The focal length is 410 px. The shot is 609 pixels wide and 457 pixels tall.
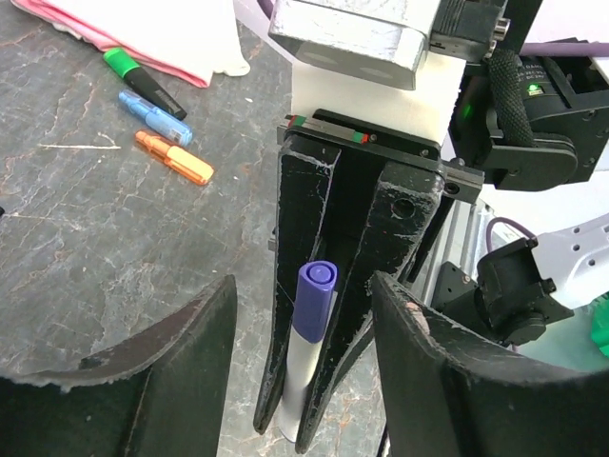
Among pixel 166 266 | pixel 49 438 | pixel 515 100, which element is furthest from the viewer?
pixel 166 266

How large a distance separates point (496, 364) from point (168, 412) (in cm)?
5.7

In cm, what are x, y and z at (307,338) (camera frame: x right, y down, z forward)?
(0.1, 3.9, 14.8)

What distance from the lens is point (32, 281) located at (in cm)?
30.8

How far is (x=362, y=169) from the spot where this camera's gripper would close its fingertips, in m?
0.046

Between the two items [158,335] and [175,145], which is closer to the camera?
[158,335]

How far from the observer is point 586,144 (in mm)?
218

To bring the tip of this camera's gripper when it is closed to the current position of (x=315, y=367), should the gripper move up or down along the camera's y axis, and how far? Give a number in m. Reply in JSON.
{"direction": "down", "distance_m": 0.037}

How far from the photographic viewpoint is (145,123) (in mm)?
441

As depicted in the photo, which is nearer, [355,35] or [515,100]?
[355,35]

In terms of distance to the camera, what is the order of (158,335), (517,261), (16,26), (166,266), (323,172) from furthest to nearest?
(16,26) > (517,261) > (166,266) > (323,172) > (158,335)

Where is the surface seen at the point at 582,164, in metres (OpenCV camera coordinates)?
(0.158, -0.036, 0.229)

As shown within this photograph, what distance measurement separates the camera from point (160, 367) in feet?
0.229

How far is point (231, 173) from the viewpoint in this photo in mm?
464

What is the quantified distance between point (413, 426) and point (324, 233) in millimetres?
89

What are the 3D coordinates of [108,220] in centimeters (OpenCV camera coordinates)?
(-17.2, -0.7, 36.3)

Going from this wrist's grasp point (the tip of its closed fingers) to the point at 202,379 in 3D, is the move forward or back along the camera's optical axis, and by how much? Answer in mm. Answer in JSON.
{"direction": "back", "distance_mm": 55}

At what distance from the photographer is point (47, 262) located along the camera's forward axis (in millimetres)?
320

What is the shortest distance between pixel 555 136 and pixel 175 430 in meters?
0.223

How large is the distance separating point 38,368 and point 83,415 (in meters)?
0.290

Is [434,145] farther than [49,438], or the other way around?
[434,145]

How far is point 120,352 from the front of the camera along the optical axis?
0.080 metres

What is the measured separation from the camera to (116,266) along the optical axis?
1.132 ft

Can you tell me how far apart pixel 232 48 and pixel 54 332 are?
0.415 meters

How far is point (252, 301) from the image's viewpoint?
1.281ft

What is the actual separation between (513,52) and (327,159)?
11.9 cm

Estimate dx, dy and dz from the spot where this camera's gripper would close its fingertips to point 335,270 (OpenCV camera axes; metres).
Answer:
(0.010, -0.005, -0.014)
